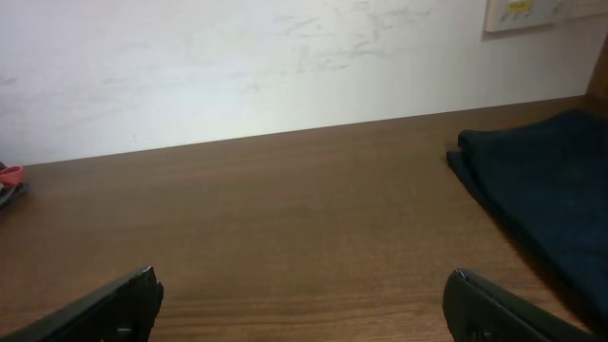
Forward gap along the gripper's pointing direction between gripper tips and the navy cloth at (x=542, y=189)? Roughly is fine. 9 in.
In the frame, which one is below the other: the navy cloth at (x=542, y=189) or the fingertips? The fingertips.
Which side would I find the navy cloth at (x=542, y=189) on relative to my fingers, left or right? Right.
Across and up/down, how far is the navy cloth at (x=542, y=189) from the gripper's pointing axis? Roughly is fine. 11 in to the right / 4 in down.
